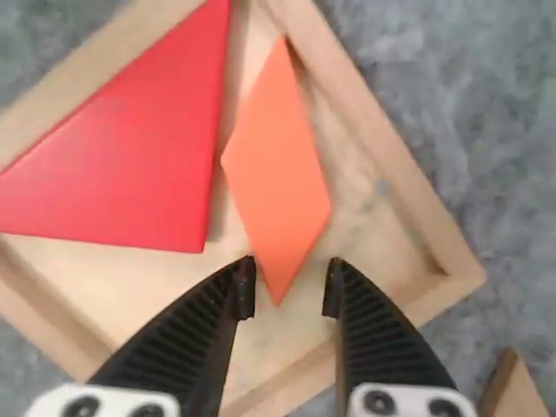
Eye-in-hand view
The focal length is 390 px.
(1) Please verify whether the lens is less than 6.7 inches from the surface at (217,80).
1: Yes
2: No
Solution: 1
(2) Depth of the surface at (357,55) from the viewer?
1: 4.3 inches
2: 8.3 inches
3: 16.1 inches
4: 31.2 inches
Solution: 1
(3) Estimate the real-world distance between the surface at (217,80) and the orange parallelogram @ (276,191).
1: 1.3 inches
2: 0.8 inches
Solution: 1
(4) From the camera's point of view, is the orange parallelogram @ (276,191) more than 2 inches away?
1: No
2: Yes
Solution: 2
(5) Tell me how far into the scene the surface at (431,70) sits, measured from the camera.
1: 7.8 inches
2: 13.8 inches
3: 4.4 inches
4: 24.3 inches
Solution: 3
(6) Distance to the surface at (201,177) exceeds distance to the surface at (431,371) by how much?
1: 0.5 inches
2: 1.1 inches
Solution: 2
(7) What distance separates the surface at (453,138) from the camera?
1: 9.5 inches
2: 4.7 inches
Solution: 2
